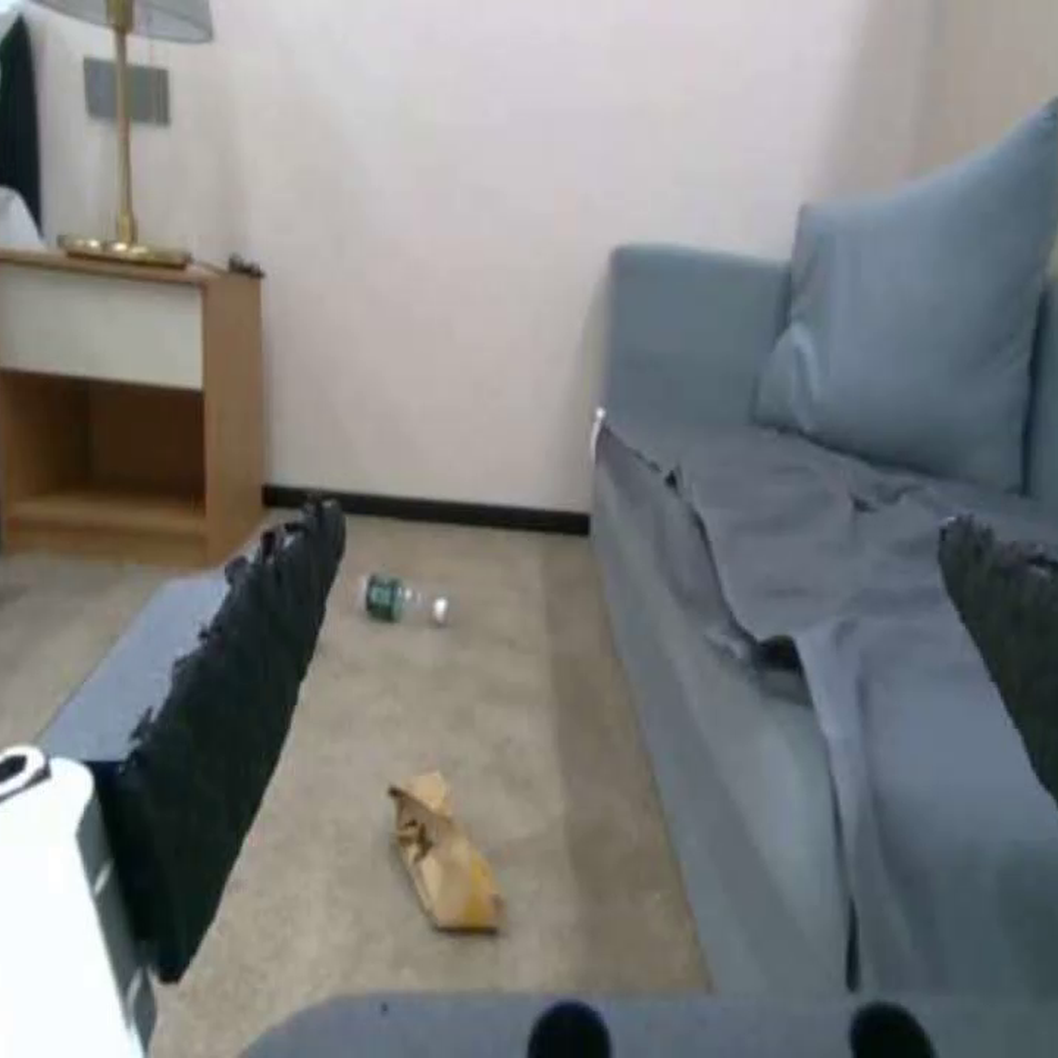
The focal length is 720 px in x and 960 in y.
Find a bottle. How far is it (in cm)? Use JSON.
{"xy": [388, 600], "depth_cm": 133.7}
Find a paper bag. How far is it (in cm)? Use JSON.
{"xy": [453, 879], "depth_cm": 76.1}
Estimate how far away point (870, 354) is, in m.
1.364
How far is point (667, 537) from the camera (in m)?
0.866
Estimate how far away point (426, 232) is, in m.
1.754
